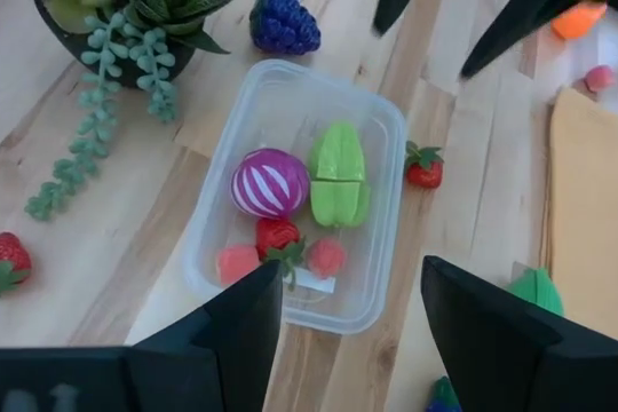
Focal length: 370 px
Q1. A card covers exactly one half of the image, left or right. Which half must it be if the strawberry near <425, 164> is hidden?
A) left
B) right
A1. B

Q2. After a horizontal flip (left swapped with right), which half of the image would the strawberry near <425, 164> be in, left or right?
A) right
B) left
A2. B

